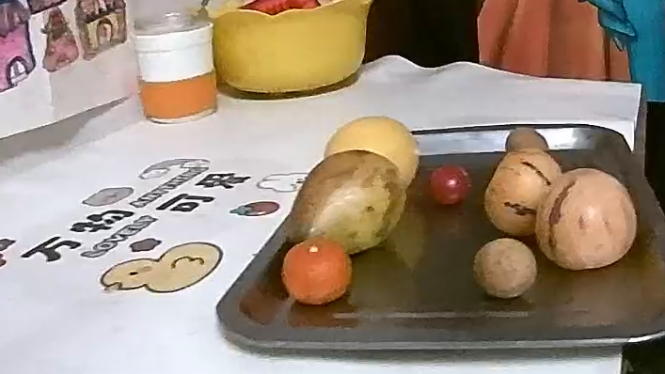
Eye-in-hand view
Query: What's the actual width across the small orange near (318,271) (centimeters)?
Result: 3 cm.
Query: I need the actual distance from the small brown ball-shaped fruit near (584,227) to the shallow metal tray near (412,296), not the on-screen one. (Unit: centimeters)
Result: 9 cm.
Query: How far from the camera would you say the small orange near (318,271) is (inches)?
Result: 13 in.
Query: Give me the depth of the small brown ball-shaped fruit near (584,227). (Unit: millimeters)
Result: 309 mm.
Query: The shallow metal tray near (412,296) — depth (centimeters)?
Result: 32 cm.
